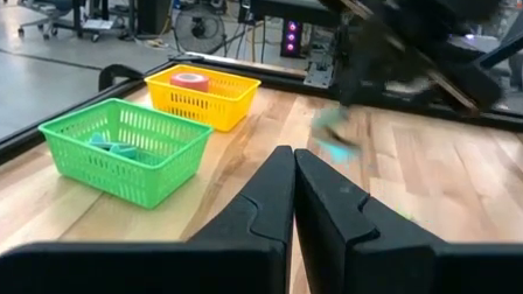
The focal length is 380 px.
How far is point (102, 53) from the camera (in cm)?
366.0
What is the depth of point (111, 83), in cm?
76.5
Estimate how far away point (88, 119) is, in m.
0.496
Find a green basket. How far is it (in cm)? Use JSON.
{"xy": [168, 139], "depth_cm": 52.0}
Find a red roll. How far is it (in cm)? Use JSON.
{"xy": [189, 81], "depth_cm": 67.2}
